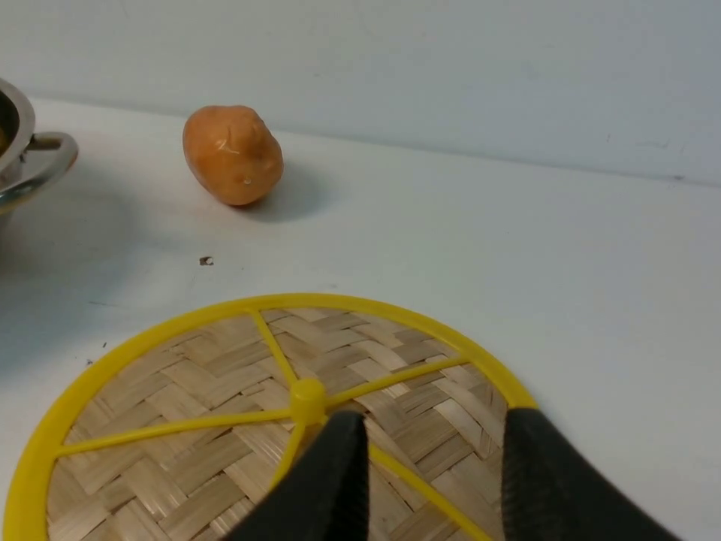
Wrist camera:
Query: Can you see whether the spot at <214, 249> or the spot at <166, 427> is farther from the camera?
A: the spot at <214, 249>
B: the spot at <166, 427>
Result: A
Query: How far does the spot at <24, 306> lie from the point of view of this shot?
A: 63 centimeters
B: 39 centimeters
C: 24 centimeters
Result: B
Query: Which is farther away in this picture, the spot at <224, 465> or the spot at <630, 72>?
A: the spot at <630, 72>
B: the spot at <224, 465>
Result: A
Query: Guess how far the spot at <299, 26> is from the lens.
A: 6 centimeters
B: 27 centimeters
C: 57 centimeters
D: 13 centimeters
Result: C
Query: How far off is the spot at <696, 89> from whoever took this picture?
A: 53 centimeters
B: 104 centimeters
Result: A
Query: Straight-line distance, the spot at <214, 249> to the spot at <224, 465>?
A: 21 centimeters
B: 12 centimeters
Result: A
